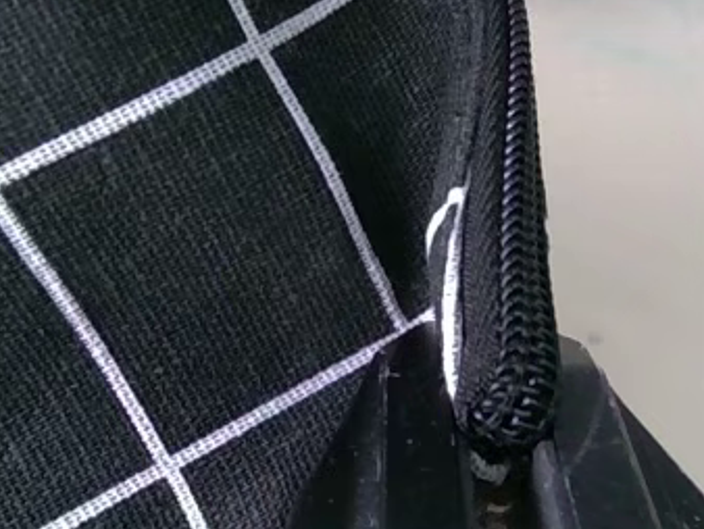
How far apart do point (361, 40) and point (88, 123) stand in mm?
34

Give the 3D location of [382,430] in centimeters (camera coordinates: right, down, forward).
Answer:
(0.3, 1.5, 7.3)

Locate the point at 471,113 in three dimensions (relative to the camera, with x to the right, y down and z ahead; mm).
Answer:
(13, -16, 89)

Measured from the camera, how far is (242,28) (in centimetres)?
10.1

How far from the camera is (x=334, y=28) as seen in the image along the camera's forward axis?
4.04 inches

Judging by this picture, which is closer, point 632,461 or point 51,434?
point 632,461

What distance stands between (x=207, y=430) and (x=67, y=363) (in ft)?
0.060

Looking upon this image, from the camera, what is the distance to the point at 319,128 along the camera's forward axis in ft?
0.336

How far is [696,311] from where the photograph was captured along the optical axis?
0.144 meters

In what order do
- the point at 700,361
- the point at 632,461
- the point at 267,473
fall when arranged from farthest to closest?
the point at 700,361 > the point at 267,473 > the point at 632,461

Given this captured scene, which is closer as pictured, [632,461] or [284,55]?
[632,461]

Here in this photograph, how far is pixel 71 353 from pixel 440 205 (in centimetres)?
4.7

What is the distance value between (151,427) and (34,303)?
0.79 inches

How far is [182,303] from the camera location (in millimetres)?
100

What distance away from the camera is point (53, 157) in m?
0.098

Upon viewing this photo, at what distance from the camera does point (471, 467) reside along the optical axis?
0.072m

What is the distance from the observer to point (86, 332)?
99mm

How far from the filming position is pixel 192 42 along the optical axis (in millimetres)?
100

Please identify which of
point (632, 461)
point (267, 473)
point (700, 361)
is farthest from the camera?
point (700, 361)

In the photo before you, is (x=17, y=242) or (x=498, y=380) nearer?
(x=498, y=380)

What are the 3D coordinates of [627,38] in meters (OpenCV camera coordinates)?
(0.058, -0.047, 0.171)

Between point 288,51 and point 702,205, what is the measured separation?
0.092 meters

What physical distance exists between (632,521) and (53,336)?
69 mm
